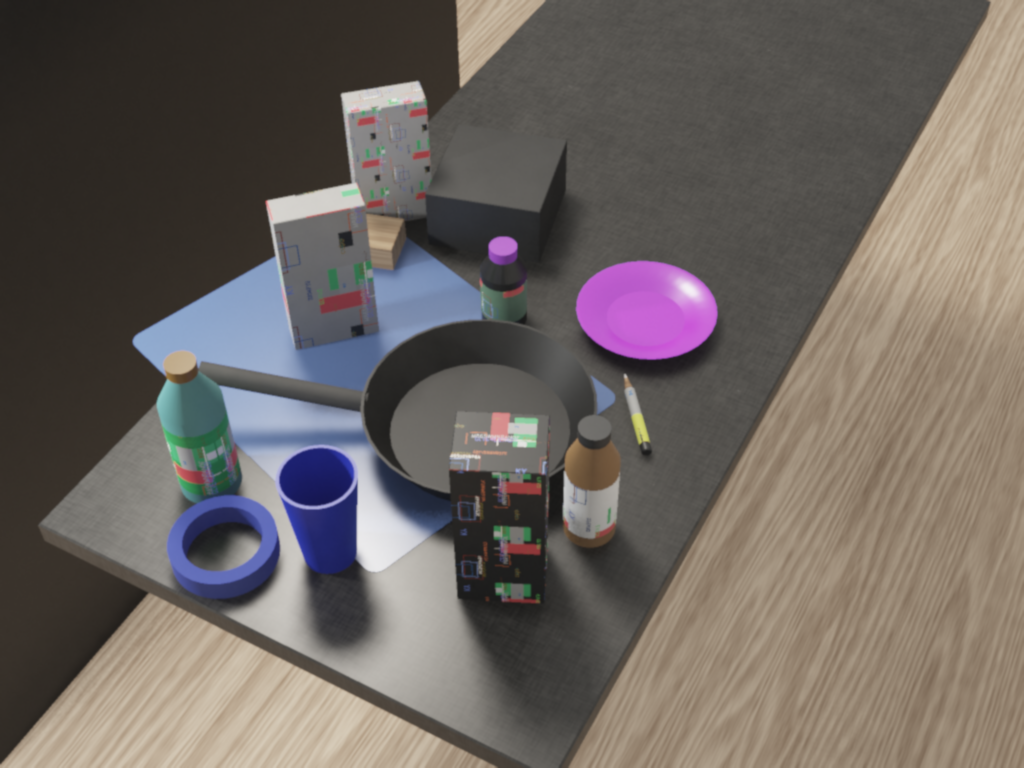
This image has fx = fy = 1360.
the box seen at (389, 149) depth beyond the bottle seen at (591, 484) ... 0.32 meters
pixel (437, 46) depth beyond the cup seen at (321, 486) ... 1.18 meters
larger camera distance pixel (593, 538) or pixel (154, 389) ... pixel (154, 389)
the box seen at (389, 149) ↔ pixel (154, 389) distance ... 0.68 meters
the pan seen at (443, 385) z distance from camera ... 1.45 meters
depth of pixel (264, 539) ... 1.29 meters
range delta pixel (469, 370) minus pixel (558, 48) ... -0.42 meters
